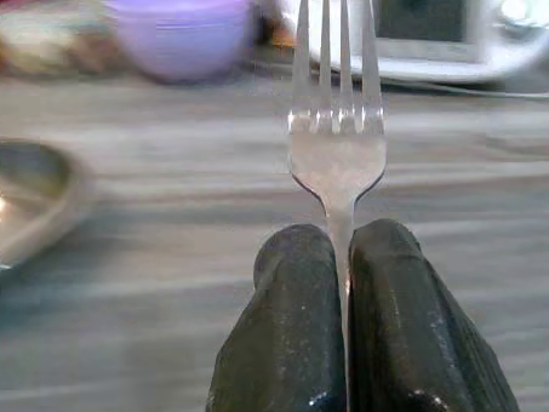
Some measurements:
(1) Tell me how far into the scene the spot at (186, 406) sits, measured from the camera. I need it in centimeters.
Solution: The spot at (186, 406) sits about 16.9 cm away.
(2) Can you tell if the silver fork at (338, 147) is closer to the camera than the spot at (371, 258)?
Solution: no
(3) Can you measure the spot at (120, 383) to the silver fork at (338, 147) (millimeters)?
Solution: roughly 118 mm
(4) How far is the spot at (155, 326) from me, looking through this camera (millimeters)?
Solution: 203 mm.
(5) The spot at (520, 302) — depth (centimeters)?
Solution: About 20.6 cm.
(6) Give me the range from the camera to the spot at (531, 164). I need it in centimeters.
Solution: About 32.7 cm from the camera.
